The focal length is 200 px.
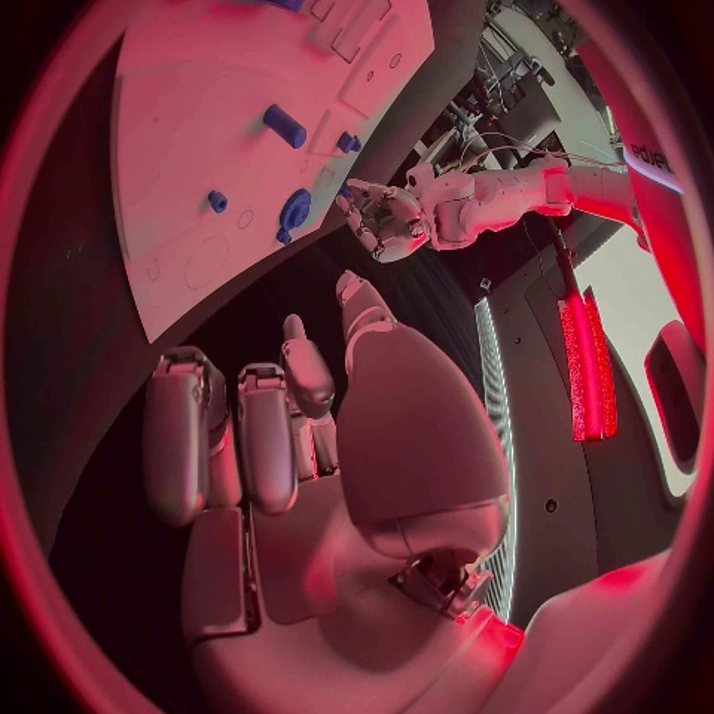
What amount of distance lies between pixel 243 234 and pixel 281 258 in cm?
19.2

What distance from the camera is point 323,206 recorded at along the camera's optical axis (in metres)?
0.376

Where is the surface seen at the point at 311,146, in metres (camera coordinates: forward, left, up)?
(0.197, 0.050, 0.211)

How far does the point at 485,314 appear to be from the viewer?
2.883 m

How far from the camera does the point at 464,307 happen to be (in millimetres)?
2646

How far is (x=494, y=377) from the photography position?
2267mm

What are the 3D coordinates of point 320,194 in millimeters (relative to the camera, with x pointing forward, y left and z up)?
(323, 57, 240)

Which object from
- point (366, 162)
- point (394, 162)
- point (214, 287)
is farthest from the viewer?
point (394, 162)

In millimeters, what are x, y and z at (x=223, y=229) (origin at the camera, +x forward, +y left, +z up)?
(179, 141, 111)

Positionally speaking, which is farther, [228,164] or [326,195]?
[326,195]

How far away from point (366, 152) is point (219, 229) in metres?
0.351

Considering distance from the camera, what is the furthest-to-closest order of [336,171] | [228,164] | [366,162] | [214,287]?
[366,162] → [336,171] → [214,287] → [228,164]

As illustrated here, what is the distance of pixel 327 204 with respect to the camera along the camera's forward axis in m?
0.390

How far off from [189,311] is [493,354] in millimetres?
3172

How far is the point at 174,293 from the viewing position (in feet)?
0.540

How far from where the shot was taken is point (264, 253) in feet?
0.988

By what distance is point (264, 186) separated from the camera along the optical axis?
0.614 ft

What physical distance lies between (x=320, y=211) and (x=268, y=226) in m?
0.172

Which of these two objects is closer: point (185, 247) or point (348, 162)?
point (185, 247)

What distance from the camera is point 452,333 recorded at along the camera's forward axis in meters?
1.988

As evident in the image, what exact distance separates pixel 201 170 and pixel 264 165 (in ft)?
0.249

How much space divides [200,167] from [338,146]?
0.200 meters

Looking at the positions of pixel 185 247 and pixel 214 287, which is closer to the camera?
pixel 185 247
